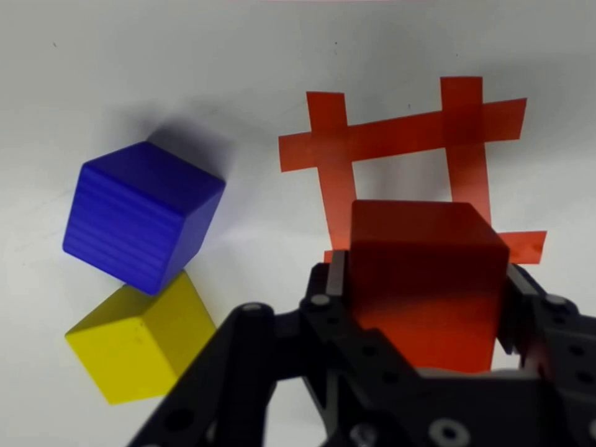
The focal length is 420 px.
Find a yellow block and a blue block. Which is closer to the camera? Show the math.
Yellow block: at (141, 341), depth ~ 21.7 cm
Blue block: at (139, 217), depth ~ 19.0 cm
Compare the depths: 19.0 < 21.7
Closer to the camera: blue block
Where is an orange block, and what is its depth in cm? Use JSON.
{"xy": [424, 329], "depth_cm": 14.3}
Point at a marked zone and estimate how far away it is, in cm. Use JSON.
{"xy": [398, 133], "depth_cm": 20.8}
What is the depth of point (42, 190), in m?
0.25
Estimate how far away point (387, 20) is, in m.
0.19
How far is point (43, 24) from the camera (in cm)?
21.3
